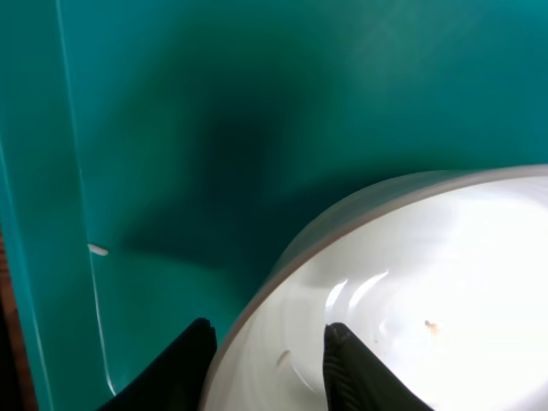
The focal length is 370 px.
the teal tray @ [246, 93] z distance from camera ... 9.9 centimetres
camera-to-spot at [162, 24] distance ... 9.4 centimetres
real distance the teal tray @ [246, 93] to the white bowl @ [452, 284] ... 8.4 centimetres
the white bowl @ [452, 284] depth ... 11.4 centimetres
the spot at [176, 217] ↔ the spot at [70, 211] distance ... 3.1 centimetres
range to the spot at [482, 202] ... 10.2 centimetres
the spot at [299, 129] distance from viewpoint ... 10.1 centimetres
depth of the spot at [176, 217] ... 11.0 centimetres
